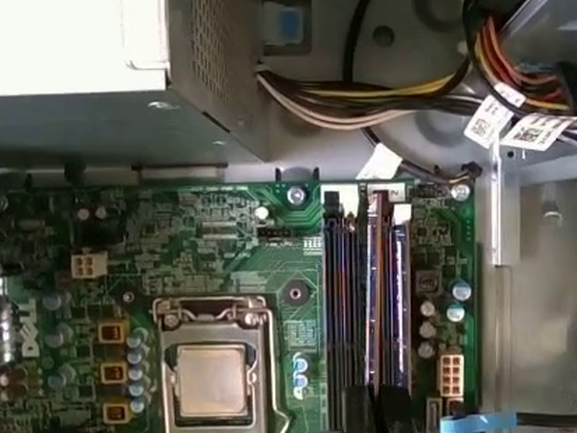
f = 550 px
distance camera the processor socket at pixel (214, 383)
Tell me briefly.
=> Depth: 24.4 centimeters.
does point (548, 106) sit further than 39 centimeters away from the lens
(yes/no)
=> No.
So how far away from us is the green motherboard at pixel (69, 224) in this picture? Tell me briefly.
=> Roughly 25.4 centimeters from the viewpoint.
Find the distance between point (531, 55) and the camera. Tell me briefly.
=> 21.4 centimeters from the camera.
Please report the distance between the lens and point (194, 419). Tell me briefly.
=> I'd estimate 24.6 centimeters.
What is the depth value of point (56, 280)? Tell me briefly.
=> Looks like 25.1 centimeters.
